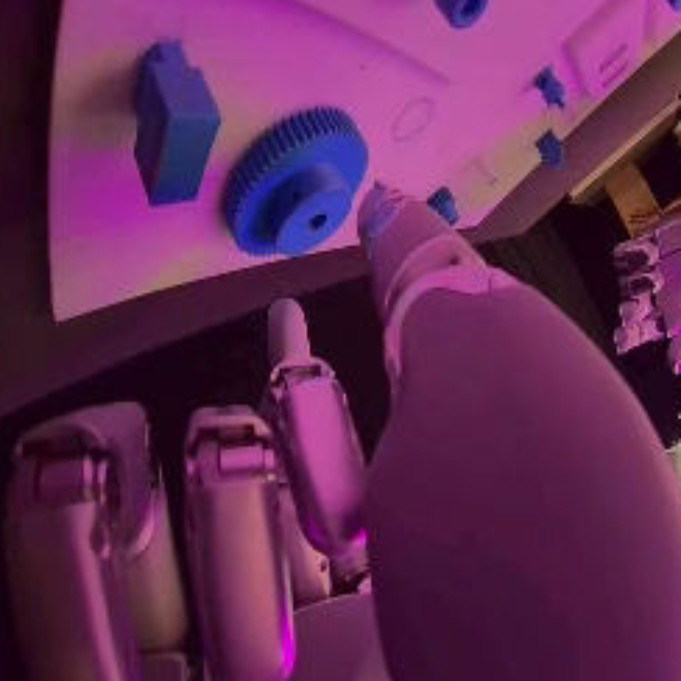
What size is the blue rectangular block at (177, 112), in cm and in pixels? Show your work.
True size ≈ 3.3 cm
Opposite edges: (177, 40), (177, 202)
Size in pixels = 202 - 40 = 162 px
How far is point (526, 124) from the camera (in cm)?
24.6
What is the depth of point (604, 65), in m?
0.206
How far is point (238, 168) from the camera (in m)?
0.120
